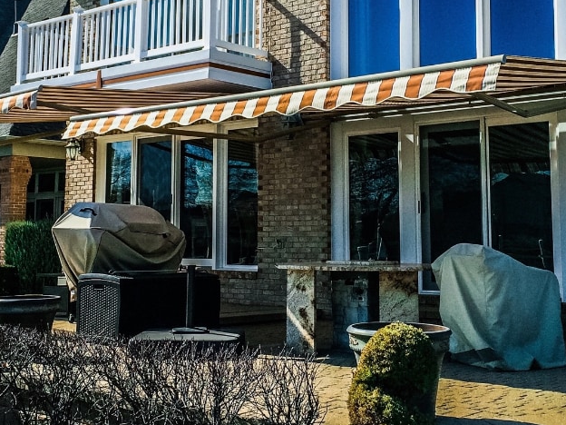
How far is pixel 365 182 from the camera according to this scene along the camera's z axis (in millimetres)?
11484

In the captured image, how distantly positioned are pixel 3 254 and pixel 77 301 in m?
9.06

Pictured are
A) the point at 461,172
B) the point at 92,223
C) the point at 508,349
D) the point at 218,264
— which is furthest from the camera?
the point at 218,264

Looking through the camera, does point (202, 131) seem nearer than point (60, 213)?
Yes

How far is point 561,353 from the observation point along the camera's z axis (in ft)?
24.7

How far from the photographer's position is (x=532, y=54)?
1009 centimetres

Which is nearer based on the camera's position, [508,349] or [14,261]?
[508,349]

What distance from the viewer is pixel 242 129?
42.7ft

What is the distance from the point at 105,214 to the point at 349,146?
420 cm

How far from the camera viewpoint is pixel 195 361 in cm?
524

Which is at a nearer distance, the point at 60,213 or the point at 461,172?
the point at 461,172

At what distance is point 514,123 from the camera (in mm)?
10104

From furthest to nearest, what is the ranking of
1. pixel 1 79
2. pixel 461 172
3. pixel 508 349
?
pixel 1 79 → pixel 461 172 → pixel 508 349

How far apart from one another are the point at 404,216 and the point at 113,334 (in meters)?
4.89

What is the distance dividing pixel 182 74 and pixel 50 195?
1031cm

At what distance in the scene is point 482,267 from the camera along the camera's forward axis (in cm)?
738

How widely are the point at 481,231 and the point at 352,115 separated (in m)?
2.53

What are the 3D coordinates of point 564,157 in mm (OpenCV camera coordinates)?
(3645, -711, 9623)

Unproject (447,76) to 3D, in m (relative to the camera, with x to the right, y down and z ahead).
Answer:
(1.53, -1.26, 6.93)

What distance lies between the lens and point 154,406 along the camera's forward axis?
16.3 feet

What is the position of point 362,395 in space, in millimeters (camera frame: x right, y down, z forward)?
(467, 1074, 4404)

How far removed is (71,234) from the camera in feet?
29.5

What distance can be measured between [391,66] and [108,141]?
630 centimetres
